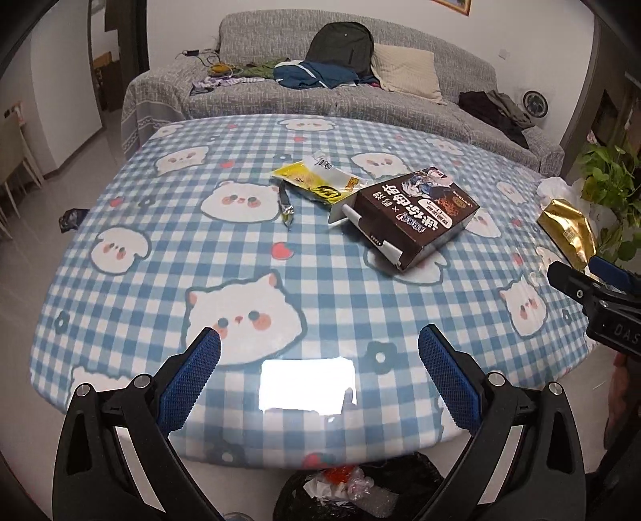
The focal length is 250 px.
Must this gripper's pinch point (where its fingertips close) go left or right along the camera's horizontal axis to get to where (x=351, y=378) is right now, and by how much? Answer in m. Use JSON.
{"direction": "right", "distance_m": 0.026}

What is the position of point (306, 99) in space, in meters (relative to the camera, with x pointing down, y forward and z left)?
(-0.628, 0.795, 0.045)

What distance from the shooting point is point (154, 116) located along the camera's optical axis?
2.358ft

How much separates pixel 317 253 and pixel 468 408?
202 mm

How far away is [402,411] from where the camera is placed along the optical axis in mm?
160

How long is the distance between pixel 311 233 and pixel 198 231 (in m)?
0.12

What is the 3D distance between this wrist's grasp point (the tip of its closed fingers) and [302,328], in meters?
0.07

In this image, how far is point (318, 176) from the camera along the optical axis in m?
0.31

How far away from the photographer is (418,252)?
0.21 meters

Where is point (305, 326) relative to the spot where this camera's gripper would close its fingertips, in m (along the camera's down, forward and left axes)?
(0.017, 0.068, 0.010)

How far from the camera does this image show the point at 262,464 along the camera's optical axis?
0.420 ft

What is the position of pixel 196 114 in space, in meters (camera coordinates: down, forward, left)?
(-0.595, 0.769, 0.488)

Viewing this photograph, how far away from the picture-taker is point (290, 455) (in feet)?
0.44

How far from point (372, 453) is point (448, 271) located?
204 millimetres

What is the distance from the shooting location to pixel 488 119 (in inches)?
41.53

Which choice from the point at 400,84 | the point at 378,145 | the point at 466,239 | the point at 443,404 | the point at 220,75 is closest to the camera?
the point at 443,404

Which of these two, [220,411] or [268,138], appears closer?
[220,411]

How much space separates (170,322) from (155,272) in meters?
0.06

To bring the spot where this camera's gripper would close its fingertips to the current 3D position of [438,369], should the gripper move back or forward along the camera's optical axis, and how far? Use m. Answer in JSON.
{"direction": "back", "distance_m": 0.043}

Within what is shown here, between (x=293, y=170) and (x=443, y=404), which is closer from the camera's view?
(x=443, y=404)

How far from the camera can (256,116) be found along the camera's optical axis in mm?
466

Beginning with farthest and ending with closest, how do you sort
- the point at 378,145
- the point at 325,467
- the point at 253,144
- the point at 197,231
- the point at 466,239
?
the point at 378,145, the point at 253,144, the point at 466,239, the point at 197,231, the point at 325,467

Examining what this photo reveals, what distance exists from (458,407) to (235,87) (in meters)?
1.15

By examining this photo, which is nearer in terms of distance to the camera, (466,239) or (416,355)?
(416,355)

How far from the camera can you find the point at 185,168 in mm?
325

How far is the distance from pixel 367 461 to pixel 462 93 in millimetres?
1850

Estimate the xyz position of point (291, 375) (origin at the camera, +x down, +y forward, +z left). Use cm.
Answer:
(8.5, 17.3, 2.0)
